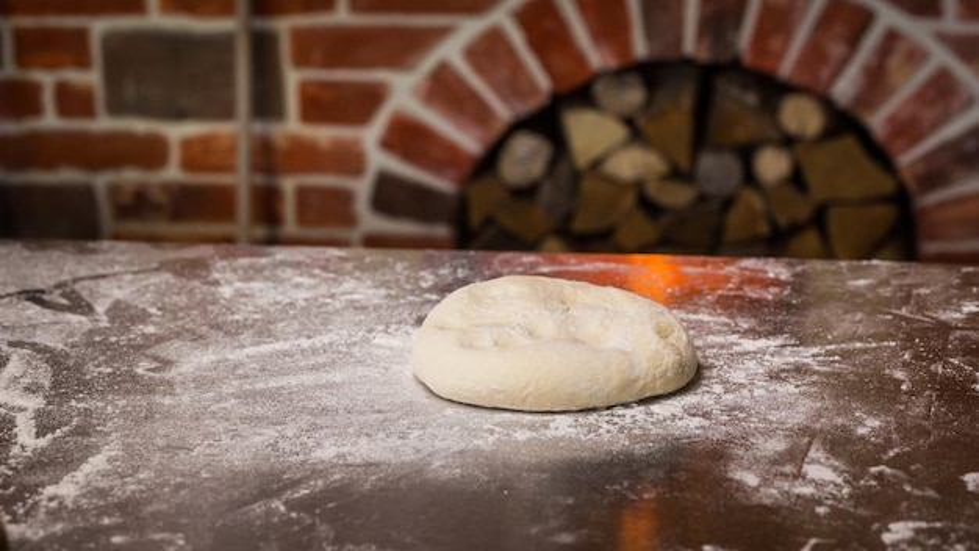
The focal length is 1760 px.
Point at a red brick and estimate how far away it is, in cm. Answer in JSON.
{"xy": [274, 154], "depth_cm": 220.4}
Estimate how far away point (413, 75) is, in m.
2.147
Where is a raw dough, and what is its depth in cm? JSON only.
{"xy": [549, 345], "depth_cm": 134.7}
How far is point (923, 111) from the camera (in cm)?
208.3
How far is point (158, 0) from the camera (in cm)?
217.0
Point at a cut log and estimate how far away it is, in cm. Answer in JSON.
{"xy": [671, 115], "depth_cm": 215.8}
